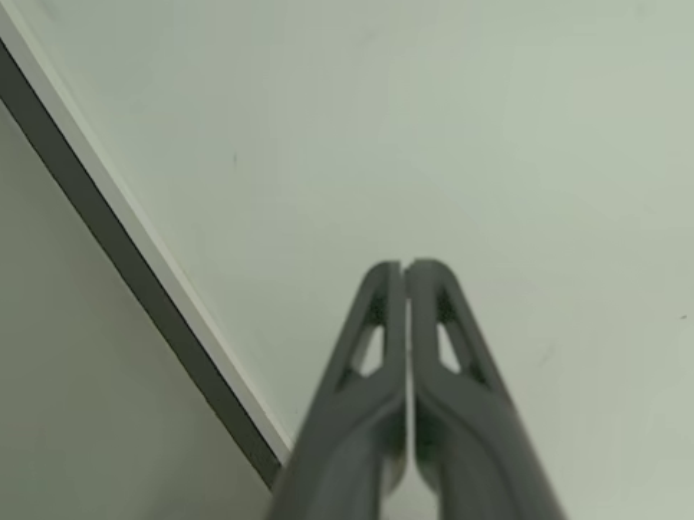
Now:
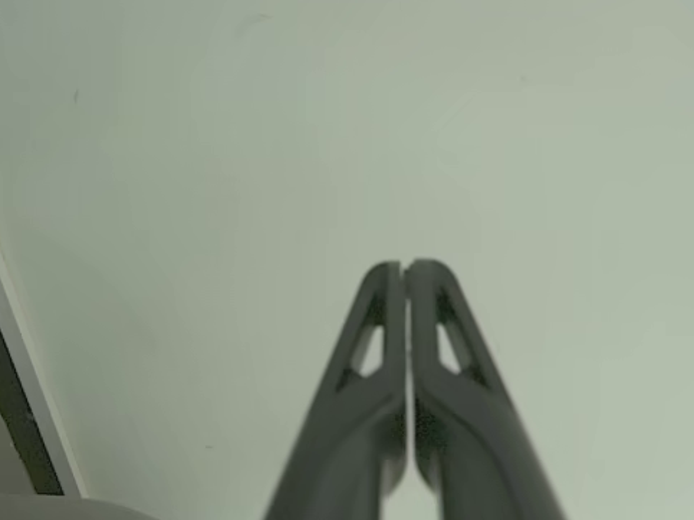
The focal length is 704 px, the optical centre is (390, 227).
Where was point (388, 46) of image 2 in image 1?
[494, 12]
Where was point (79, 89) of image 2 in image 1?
[230, 144]
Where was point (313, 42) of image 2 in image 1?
[422, 32]
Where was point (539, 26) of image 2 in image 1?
out of view
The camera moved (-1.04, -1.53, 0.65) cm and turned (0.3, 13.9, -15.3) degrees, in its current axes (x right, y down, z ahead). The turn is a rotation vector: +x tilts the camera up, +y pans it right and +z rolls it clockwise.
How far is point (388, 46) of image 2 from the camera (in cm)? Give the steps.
In image 1: (494, 12)
Lens distortion: small
Without the rotation = (494, 12) rotated by (-0.3, -13.9, 15.3) degrees = (376, 31)
Disparity in y = 31 - 46 = -15 px
Pixels from centre = 31 - 227 = -196 px
Depth = (focal length * move down - pixels from centre * move ahead) / disparity = (704 * (-1.53) - (-196) * 0.65) / (-15) = (-1077.12 - (-127.4)) / (-15) = -949.72 / (-15) = 63.3 cm
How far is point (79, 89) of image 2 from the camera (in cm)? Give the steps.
In image 1: (230, 144)
Lens distortion: small
Without the rotation = (230, 144) rotated by (-0.3, -13.9, 15.3) degrees = (69, 74)
Disparity in y = 74 - 89 = -15 px
Pixels from centre = 74 - 227 = -153 px
Depth = (focal length * move down - pixels from centre * move ahead) / disparity = (704 * (-1.53) - (-153) * 0.65) / (-15) = (-1077.12 - (-99.45)) / (-15) = -977.67 / (-15) = 65.2 cm
